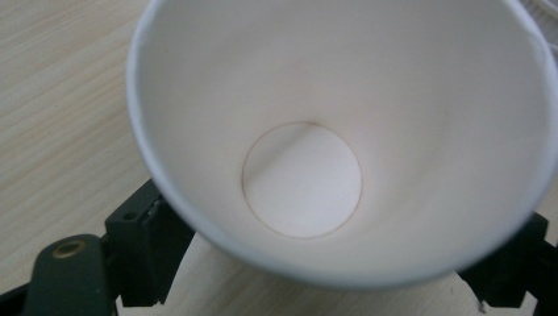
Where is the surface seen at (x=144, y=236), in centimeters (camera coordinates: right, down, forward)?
(-3.1, 1.8, 6.5)

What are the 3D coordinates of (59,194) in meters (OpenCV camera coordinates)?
(-0.103, 0.017, 0.133)

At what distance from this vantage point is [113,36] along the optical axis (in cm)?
16.1

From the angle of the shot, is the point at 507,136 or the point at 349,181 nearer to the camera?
the point at 507,136

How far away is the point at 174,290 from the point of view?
123 millimetres

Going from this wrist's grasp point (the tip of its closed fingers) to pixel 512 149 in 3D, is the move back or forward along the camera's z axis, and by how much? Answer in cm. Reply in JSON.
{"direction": "back", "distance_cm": 5.5}

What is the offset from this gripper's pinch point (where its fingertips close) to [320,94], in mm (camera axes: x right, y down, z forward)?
(6, -31, -6)

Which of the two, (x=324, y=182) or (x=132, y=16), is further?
(x=132, y=16)

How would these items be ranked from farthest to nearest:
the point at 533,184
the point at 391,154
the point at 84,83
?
the point at 84,83 → the point at 391,154 → the point at 533,184

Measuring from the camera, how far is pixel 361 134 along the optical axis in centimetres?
11.2

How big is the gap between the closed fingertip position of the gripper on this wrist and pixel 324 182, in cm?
1.4

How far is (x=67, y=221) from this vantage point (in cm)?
13.0

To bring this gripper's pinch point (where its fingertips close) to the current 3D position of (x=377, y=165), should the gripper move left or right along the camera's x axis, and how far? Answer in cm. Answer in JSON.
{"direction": "right", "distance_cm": 2.7}

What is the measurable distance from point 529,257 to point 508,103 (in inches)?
1.36

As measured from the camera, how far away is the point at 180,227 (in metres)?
0.08

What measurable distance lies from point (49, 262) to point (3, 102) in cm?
13.8

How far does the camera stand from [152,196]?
0.07 meters

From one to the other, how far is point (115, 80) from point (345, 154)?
127 mm

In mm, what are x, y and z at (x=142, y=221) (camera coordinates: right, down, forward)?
(-31, 15, 66)

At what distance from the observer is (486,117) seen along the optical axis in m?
0.07

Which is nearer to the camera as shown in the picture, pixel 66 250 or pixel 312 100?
pixel 66 250

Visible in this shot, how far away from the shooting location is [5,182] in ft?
0.44

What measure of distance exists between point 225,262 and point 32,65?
0.15m

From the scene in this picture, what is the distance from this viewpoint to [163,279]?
0.07 metres

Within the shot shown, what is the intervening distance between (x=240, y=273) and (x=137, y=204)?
0.07 metres

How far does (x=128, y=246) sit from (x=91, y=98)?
11.7 centimetres

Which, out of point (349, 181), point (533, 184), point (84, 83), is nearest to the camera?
point (533, 184)
